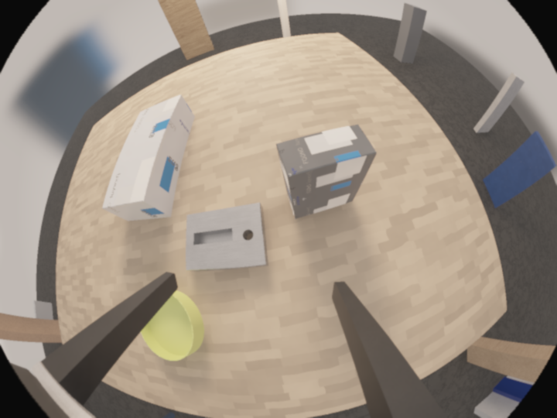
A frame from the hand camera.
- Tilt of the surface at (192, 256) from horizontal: 0 deg
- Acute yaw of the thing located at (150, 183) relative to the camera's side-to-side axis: 88 deg
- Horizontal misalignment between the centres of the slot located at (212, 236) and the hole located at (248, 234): 1.9 in
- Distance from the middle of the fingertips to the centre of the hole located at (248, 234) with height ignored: 2.6 in
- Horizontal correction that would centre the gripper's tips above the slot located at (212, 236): 3.9 in
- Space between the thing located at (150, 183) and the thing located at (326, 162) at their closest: 7.1 in
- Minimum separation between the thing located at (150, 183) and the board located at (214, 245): 1.7 in
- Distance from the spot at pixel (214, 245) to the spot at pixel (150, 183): 4.9 in
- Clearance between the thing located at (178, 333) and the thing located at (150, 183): 4.3 in
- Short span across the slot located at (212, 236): 0.6 in
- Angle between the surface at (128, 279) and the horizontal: 0 deg
